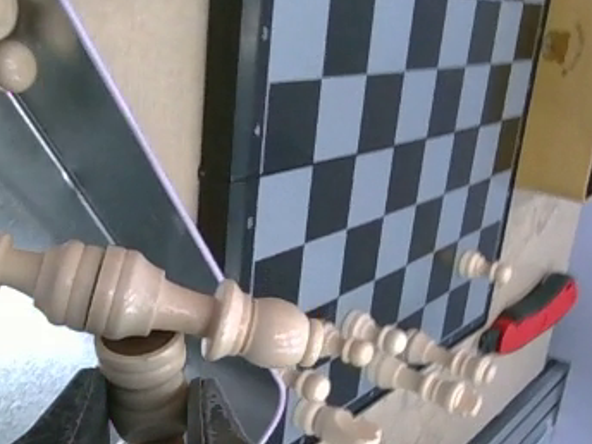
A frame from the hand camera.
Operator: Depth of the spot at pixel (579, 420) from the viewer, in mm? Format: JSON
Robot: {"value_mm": 815}
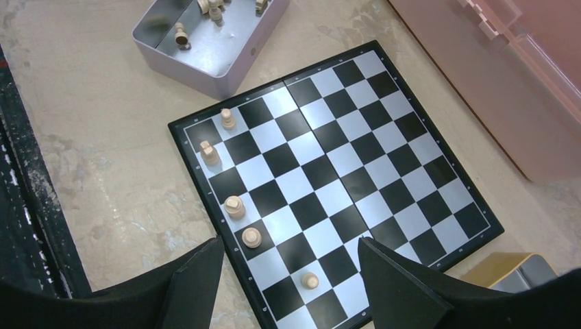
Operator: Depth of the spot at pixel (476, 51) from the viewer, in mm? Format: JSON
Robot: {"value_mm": 333}
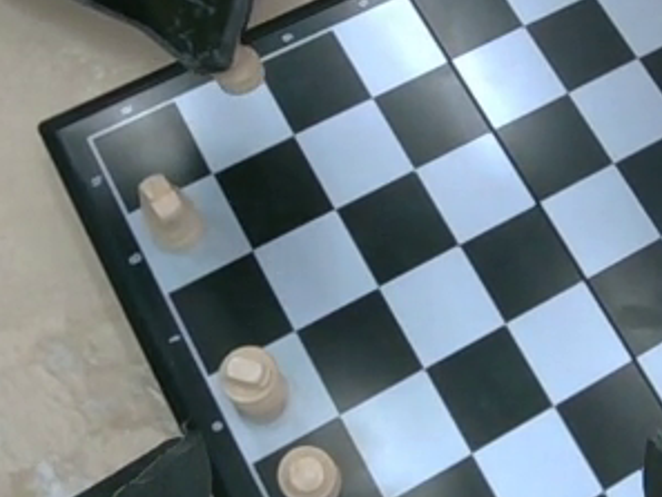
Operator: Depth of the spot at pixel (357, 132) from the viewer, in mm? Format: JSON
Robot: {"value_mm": 349}
